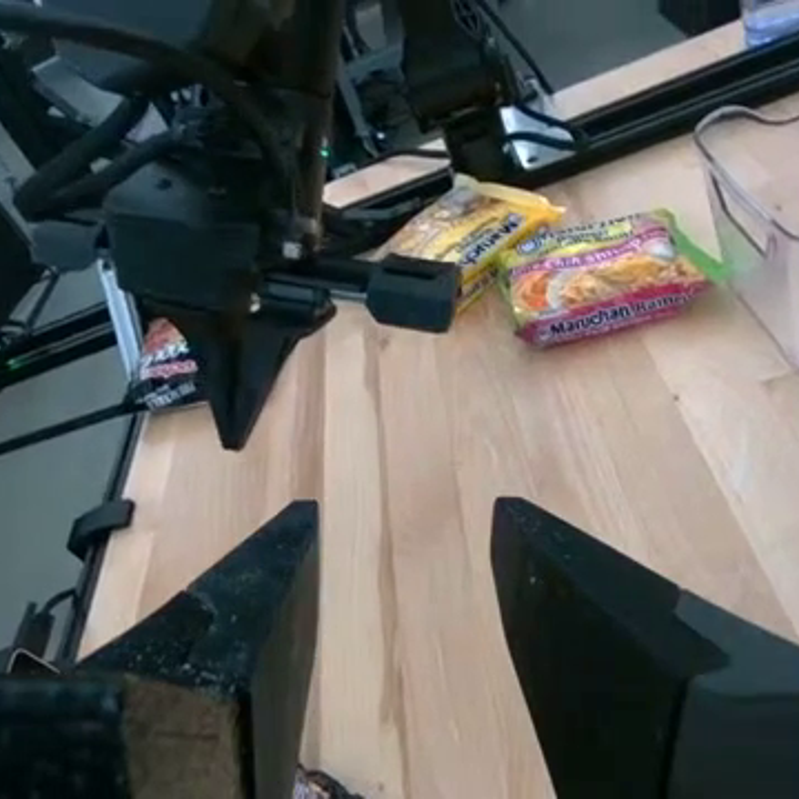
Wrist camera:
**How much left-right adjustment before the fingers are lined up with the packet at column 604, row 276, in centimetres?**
17 centimetres right.

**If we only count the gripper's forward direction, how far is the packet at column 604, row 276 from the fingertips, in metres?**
0.39 metres.

